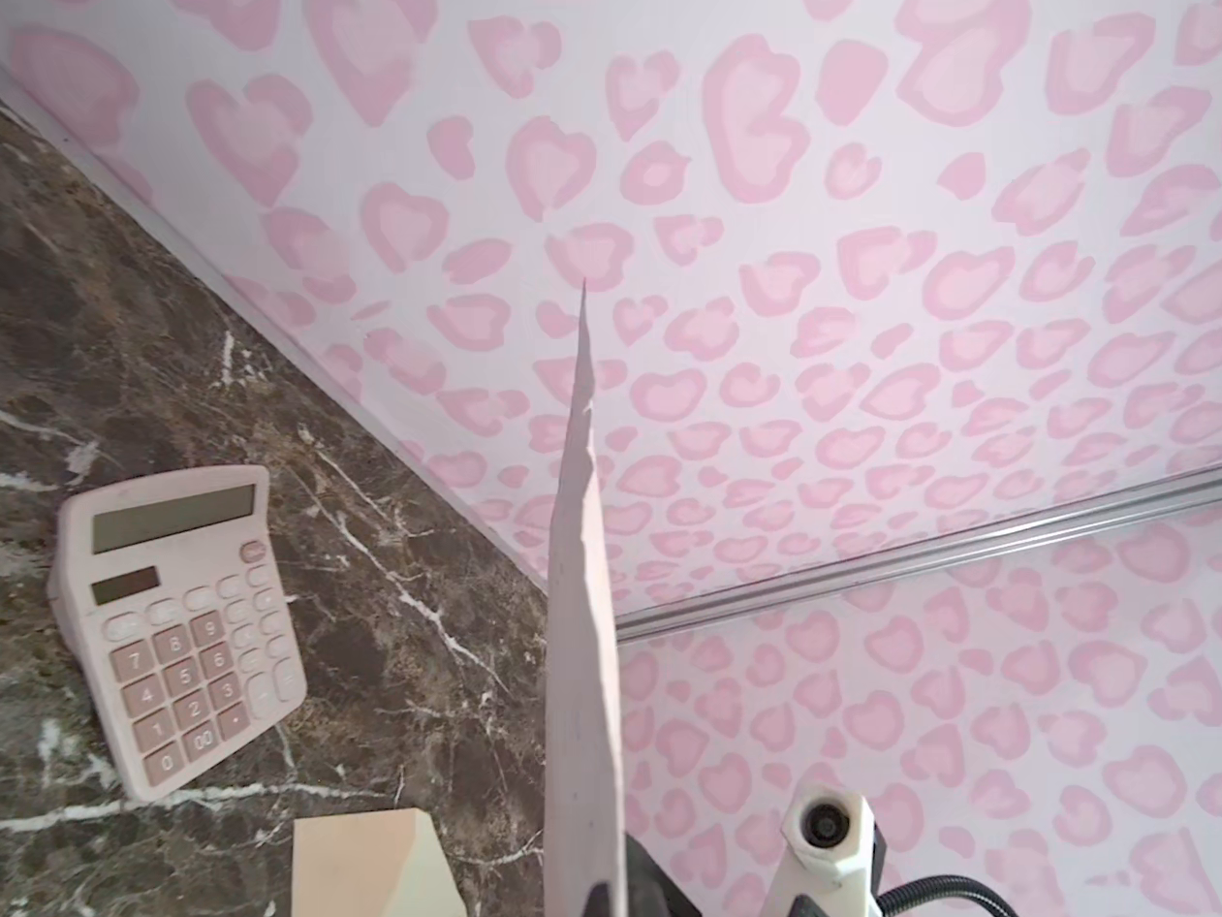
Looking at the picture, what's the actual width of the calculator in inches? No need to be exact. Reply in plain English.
Probably around 5 inches.

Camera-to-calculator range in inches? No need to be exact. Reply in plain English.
It's about 13 inches away.

